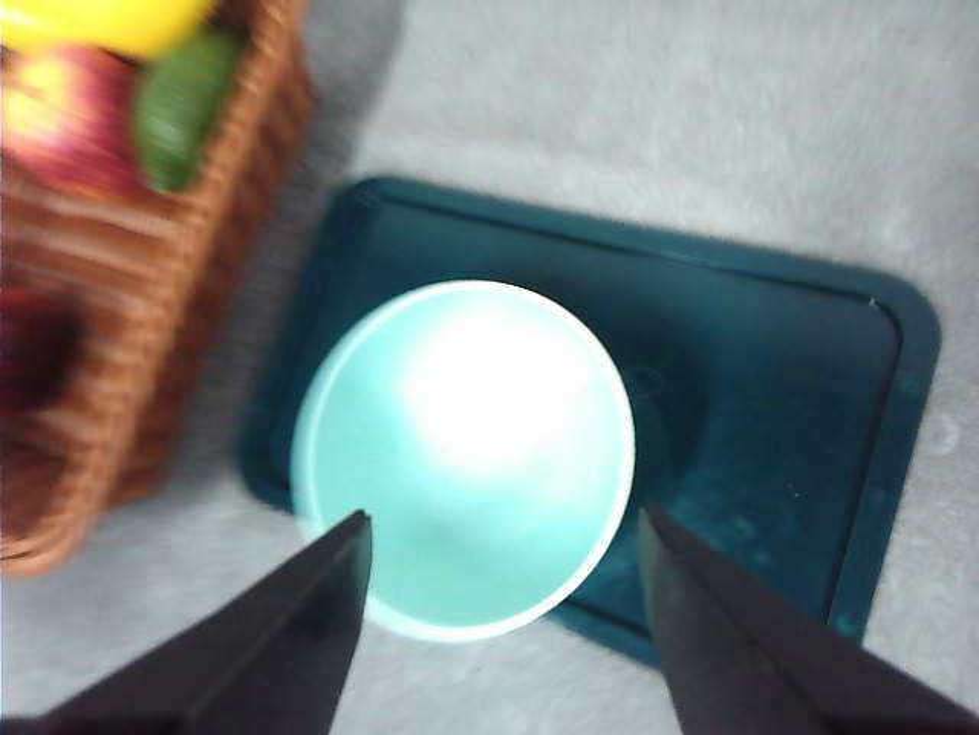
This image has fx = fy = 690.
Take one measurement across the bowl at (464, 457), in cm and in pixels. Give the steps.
Physical span ≈ 12.4 cm
Opposite edges: (361, 322), (572, 592)
Apparent span = √((572 - 361)² + (592 - 322)²) = 343 px
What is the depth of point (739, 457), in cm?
26.3
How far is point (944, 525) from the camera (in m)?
0.241
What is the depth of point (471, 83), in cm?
33.7
